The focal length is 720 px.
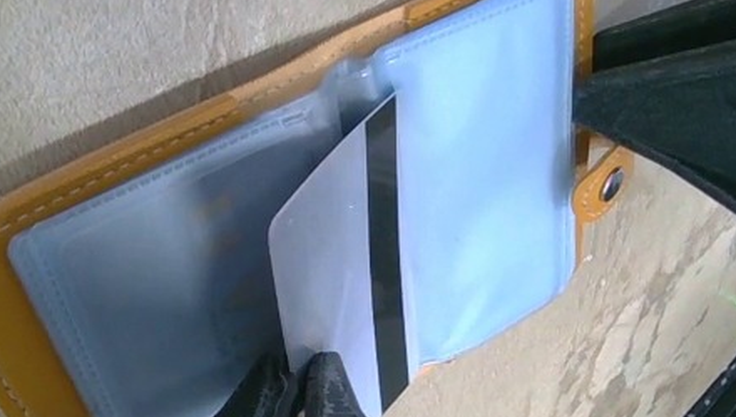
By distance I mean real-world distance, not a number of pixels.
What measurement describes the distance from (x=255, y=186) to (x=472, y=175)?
6.0cm

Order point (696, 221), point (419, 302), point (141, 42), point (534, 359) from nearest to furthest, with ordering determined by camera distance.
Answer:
1. point (141, 42)
2. point (419, 302)
3. point (534, 359)
4. point (696, 221)

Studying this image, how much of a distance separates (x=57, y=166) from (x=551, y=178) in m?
0.124

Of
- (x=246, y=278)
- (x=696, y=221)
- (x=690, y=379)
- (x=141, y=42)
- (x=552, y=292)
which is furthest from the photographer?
(x=690, y=379)

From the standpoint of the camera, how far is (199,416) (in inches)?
5.72

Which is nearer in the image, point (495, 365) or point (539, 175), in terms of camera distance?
point (539, 175)

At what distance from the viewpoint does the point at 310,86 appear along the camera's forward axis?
13.9 cm

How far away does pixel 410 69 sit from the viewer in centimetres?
15.1

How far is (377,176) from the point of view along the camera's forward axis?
154mm

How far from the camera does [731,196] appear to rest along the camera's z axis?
0.175m

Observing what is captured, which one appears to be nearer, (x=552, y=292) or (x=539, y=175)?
(x=539, y=175)

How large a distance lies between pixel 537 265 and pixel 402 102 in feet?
0.250

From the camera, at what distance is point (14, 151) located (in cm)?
11.0

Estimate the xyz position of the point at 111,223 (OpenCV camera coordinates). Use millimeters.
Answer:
(-43, 3, 119)

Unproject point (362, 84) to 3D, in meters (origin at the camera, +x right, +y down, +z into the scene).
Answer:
(-0.001, -0.024, 0.145)

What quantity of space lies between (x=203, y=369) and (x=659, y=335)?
23.1 cm

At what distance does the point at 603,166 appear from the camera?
20.3 centimetres

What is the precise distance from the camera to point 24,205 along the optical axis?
0.111m

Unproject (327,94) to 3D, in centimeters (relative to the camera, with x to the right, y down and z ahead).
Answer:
(-0.8, -2.2, 14.0)

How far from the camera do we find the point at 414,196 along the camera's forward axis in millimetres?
166

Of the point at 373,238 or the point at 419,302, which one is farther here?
the point at 419,302

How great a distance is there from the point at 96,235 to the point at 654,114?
0.422 ft

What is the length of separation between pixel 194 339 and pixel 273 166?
1.45 inches
